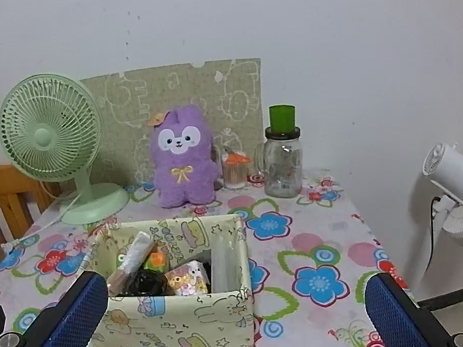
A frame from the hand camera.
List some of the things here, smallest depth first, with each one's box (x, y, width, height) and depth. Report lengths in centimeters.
black round object: [126, 268, 40, 28]; 28.2 cm
green plastic cup: [269, 105, 26, 29]; 58.6 cm
glass jar: [255, 127, 47, 71]; 61.6 cm
purple plush toy: [150, 105, 69, 103]; 62.3 cm
small orange-lidded cup: [222, 152, 29, 37]; 66.0 cm
green patterned board: [82, 59, 181, 126]; 68.7 cm

